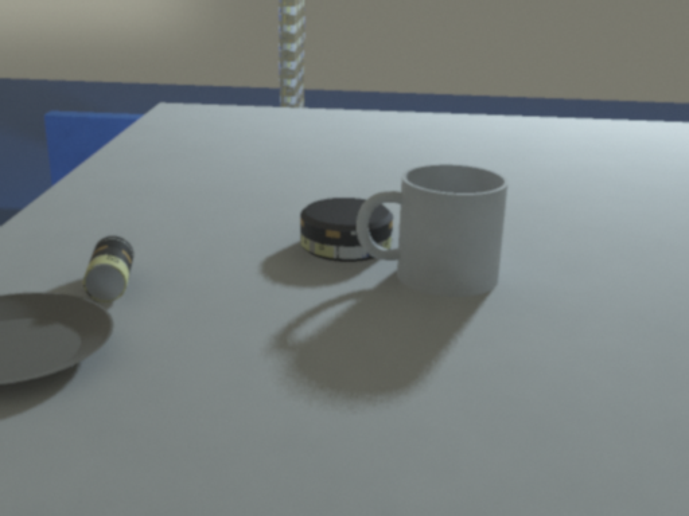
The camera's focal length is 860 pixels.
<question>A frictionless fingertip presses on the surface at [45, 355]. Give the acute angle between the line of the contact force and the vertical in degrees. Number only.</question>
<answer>0</answer>
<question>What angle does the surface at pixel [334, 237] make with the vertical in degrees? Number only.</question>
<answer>1</answer>
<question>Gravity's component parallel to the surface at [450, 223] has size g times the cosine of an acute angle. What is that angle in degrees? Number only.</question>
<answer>0</answer>
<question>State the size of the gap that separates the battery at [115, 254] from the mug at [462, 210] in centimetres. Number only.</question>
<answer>19</answer>
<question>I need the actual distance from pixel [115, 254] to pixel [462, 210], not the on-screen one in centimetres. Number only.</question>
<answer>28</answer>
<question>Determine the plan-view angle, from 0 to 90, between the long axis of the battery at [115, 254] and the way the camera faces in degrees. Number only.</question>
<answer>8</answer>
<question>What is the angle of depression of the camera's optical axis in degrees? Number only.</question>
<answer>22</answer>
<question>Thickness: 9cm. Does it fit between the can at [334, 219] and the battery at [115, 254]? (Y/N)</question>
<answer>Y.</answer>
